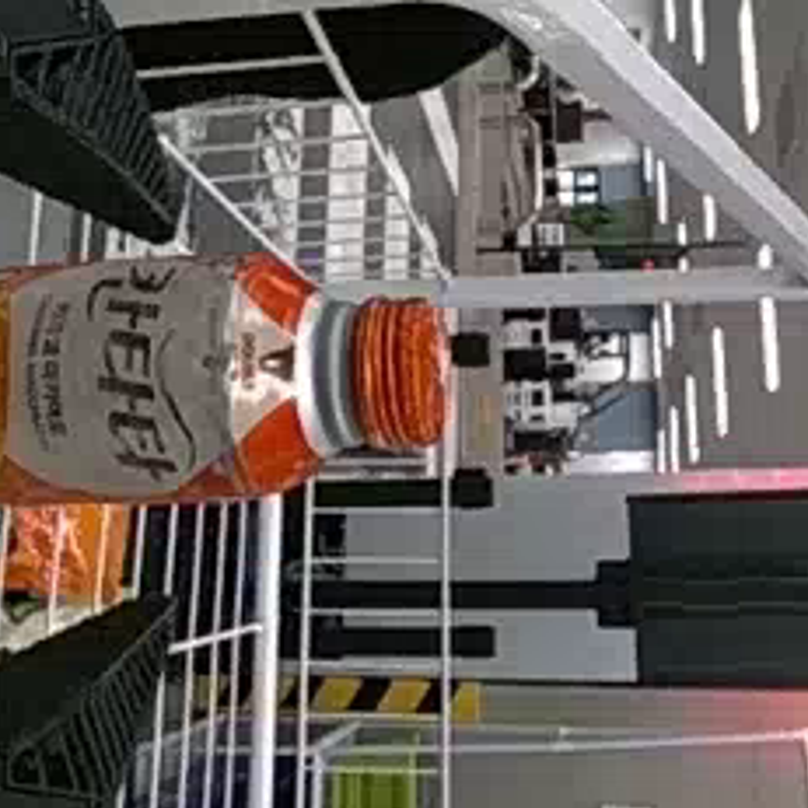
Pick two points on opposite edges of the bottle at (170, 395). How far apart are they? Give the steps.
Real span ≈ 5.7 cm
Endpoints: (166, 259), (173, 497)
Span in the image = sqrt((173 - 166)^2 + (497 - 259)^2) = 238 px
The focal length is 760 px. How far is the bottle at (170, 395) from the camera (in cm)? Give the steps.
Distance = focal length * real span / span in the image = 760 * 5.7 / 238 = 18.2 cm
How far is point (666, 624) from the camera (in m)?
1.278
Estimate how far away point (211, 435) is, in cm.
17.1
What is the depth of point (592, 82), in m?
0.218
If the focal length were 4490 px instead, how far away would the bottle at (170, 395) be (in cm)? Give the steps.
Distance = focal length * real span / span in the image = 4490 * 5.7 / 238 = 107.5 cm
